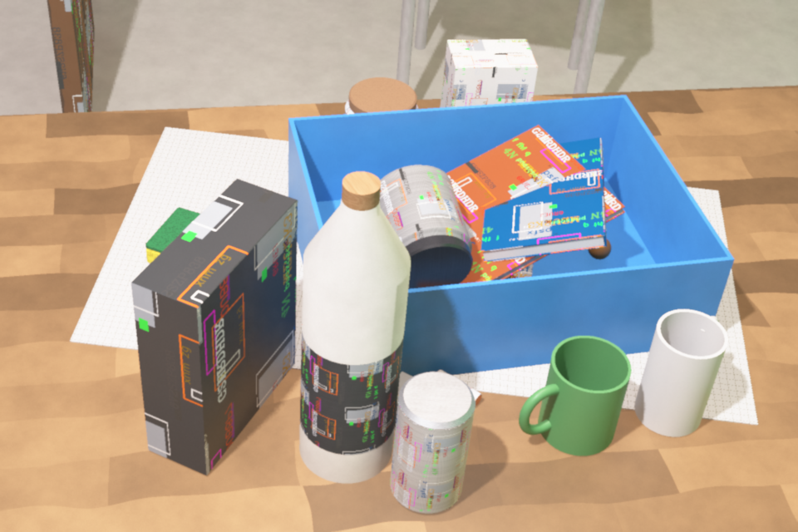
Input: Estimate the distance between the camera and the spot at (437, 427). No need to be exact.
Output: 1.0 m.
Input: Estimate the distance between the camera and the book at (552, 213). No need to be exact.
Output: 1.3 m.
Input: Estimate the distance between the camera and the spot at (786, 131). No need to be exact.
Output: 1.6 m.
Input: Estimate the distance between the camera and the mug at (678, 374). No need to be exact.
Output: 1.1 m.
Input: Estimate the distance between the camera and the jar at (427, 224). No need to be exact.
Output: 1.2 m.
